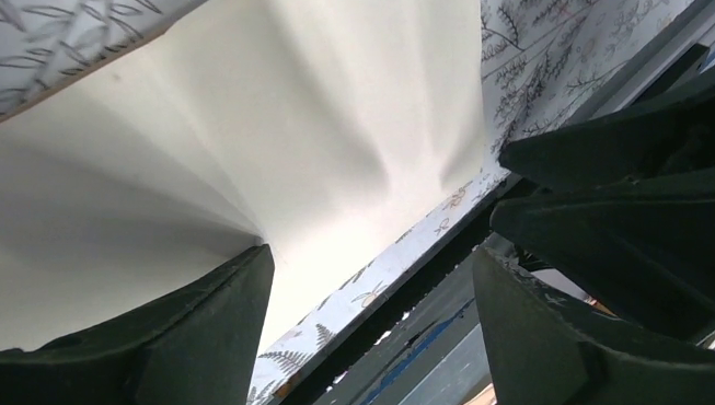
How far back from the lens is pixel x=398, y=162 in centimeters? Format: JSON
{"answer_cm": 17.2}
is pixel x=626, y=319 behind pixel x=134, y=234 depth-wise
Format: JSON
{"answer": true}
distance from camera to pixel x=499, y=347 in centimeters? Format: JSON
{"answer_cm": 11.6}
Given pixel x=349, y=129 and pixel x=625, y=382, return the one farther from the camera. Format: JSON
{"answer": "pixel x=349, y=129"}
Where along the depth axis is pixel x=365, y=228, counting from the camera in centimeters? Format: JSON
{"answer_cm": 18.5}
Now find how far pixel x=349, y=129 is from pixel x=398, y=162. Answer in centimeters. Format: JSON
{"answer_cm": 3.3}
